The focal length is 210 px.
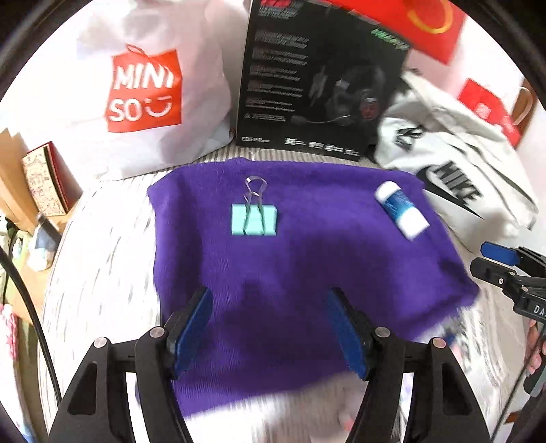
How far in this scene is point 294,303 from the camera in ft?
0.561

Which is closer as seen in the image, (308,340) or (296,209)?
(308,340)

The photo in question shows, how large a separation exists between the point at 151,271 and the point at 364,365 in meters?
0.185

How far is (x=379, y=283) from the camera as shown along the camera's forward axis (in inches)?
7.58

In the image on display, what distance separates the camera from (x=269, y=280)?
18.0 centimetres

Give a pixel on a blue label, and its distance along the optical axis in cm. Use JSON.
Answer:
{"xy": [401, 207], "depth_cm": 22.2}

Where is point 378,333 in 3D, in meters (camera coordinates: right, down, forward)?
(0.045, 0.040, 0.072)

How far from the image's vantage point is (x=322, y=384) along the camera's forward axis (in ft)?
0.452

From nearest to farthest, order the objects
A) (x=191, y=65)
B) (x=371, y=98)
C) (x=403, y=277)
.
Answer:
1. (x=191, y=65)
2. (x=403, y=277)
3. (x=371, y=98)

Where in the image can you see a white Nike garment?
(450,177)

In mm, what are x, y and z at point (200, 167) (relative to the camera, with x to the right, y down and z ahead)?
(-74, -73, 204)

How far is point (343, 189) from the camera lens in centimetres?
25.4

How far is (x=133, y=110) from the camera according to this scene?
0.141m

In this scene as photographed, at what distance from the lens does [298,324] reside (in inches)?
6.37

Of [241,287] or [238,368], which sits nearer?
[238,368]

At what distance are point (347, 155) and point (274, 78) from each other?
0.572ft

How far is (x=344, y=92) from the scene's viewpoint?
218 mm

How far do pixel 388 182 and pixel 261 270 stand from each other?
20.1 cm

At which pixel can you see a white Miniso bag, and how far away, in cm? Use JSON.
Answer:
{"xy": [143, 91], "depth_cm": 12.9}

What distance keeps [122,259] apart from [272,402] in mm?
191

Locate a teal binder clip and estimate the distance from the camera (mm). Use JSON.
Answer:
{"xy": [254, 218], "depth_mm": 197}

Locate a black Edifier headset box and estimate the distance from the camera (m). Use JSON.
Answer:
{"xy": [321, 78], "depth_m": 0.202}

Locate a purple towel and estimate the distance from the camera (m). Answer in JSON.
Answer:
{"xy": [306, 265], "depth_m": 0.193}
